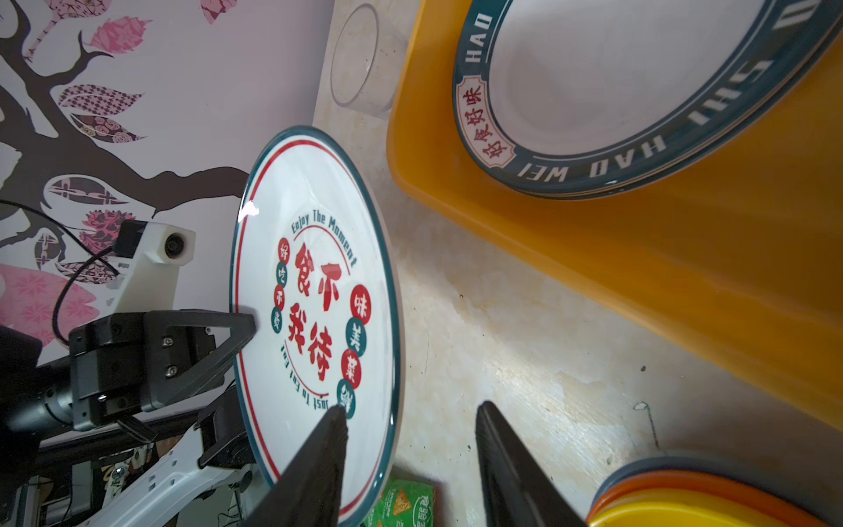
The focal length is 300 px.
> Would a move to the left bring the gripper in line with the yellow-orange plastic bin seen at x=709, y=253? Return JSON.
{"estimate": false}
> Left or right: where is the top plate seen at x=601, y=92 relative to the jaws? Return JSON.
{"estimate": "right"}
> Distance from the jaw tips to the yellow-orange plastic bin seen at x=709, y=253 along the approach axis (cm)? Return JSON.
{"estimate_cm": 7.3}
> The top plate seen at x=601, y=92: how far in front of the fingers, along the direction the hand points (cm)? Return JSON.
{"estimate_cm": 13.0}
